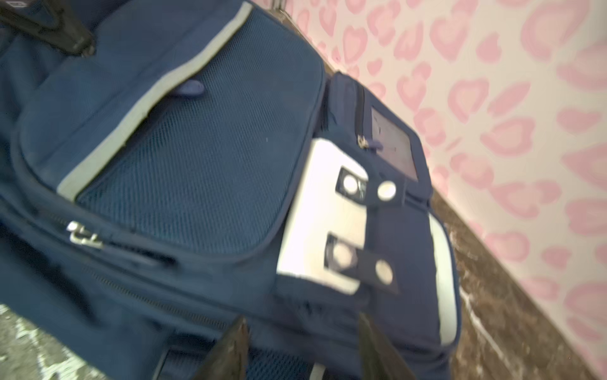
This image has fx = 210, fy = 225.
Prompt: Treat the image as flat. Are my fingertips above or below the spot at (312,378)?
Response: Above.

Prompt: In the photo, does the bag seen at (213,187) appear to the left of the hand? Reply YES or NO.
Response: YES.

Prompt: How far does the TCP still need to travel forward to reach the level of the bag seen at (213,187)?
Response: 0.059 metres.

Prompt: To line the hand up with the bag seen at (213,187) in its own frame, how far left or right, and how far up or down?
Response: 0.053 metres left, 0.029 metres up.

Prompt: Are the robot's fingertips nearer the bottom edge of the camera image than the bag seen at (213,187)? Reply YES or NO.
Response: YES.

